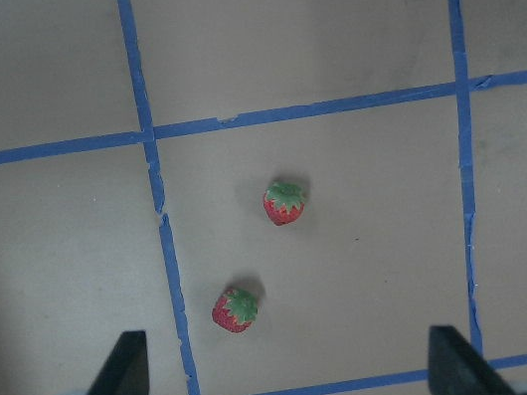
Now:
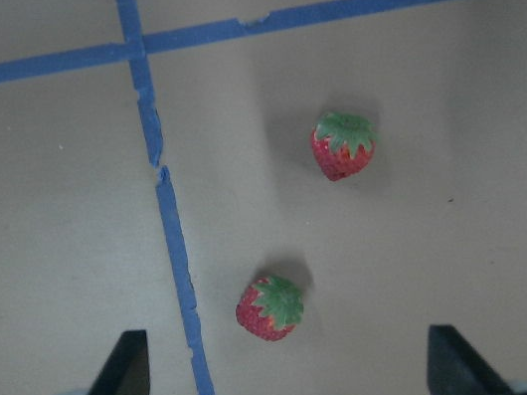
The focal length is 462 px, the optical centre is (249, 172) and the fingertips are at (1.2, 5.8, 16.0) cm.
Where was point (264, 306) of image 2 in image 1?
[230, 309]
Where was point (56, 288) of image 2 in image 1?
[86, 296]
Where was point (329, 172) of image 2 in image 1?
[275, 221]
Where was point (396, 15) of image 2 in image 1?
[320, 119]
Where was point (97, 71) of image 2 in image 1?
[122, 149]
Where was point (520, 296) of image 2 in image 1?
[404, 304]
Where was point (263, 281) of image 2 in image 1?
[230, 292]
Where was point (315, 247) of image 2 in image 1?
[267, 269]
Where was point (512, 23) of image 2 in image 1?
[394, 126]
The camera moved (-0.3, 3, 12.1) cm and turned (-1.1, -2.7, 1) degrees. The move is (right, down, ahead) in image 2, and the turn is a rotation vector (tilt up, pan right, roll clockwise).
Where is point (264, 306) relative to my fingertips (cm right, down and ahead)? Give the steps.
In image 1: (230, 309)
Lens distortion: small, but there's too little parallax to triangulate reliably
Depth ≈ 23.5 cm
Right of the camera = (x − centre x) × depth / focal length = (264 − 249) × 23.5 / 462 = 0.8 cm
Down from the camera = (y − centre y) × depth / focal length = (306 − 172) × 23.5 / 462 = 6.8 cm
Offset = (right, down, depth) − fingertips = (0.8, 6.8, 23.5) − (1.2, 5.8, 16.0) = (-0.4, 1.0, 7.5) cm
Would the fingertips close on that exact spot? no
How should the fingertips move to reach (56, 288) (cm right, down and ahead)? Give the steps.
In image 1: (86, 296)
Lens distortion: small
Without the rotation = (86, 296) rotated by (1.1, 2.7, -1) degrees = (113, 287)
Parallax in x = 113 − 56 = 57 px
Pixels from centre = 113 − 249 = -136 px
Depth = (focal length × move right − pixels from centre × move ahead) / parallax = (462 × (-0.3) − (-136) × 12.1) / 57 = (-138.6 − (-1645.6)) / 57 = 1507 / 57 = 26.4 cm
Right of the camera = (x − centre x) × depth / focal length = (56 − 249) × 26.4 / 462 = -11.0 cm
Down from the camera = (y − centre y) × depth / focal length = (288 − 172) × 26.4 / 462 = 6.6 cm
Offset = (right, down, depth) − fingertips = (-11.0, 6.6, 26.4) − (1.2, 5.8, 16.0) = (-12.2, 0.8, 10.4) cm
Would the fingertips close on that exact spot? no
